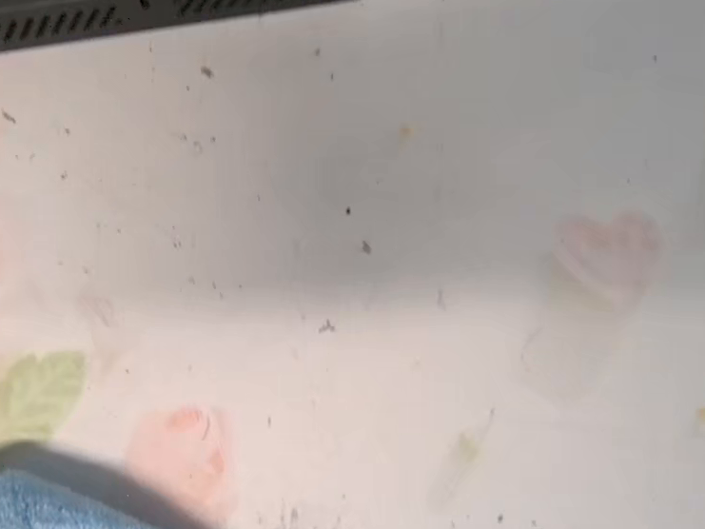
Along the viewing direction, how far away is the point at column 362, row 456?
Answer: The distance from the camera to the point at column 362, row 456 is 24.1 centimeters.
Estimate how far from the lens the point at column 419, row 65 is.
Answer: From where the picture was taken, the point at column 419, row 65 is about 27.0 centimeters away.
Tell me how far into the scene the point at column 657, row 427 sits, measured from the camera.
Answer: The depth of the point at column 657, row 427 is 26.0 centimeters.
What's the length of the vector from the point at column 657, row 427 to the point at column 362, row 456?
Answer: distance from the point at column 657, row 427 to the point at column 362, row 456 is roughly 10.7 centimeters
Need the closer of the point at column 137, row 487 and the point at column 691, row 133 to the camera.
Answer: Between the point at column 137, row 487 and the point at column 691, row 133, the lens is nearest to the point at column 137, row 487.
